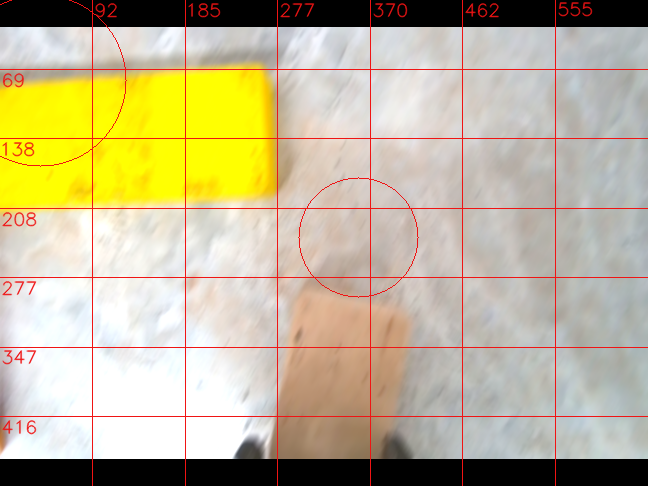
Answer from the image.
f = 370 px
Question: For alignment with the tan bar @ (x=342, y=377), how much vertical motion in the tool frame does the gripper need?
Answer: 1.4 cm up

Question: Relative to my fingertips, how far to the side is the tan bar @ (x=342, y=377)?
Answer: 0.6 cm right

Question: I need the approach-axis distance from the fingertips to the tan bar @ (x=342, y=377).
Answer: 1.0 cm

